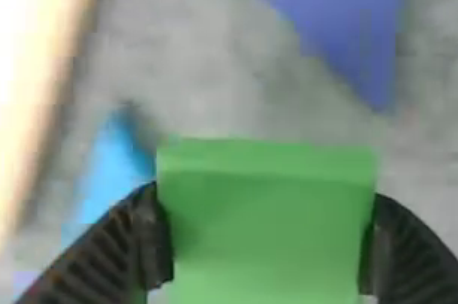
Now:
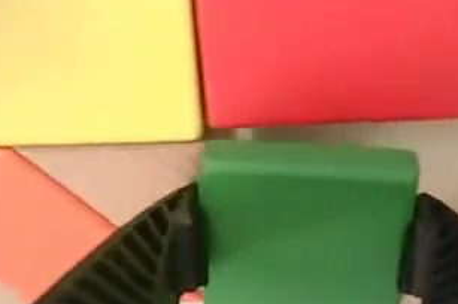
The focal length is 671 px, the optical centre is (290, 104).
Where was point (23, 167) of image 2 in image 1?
out of view
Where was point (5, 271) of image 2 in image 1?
out of view
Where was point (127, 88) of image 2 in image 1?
out of view
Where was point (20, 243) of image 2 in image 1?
out of view
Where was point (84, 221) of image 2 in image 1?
out of view
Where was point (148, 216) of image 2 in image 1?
on the gripper
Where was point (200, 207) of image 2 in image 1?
on the gripper
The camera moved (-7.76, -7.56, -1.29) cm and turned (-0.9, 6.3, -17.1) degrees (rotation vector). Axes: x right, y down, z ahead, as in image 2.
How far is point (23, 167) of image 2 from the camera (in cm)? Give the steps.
Same point in image 1: out of view, so can't triangulate
Depth ~ 12.4 cm
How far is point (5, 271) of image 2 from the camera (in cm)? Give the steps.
Same point in image 1: out of view, so can't triangulate
Depth ~ 13.3 cm
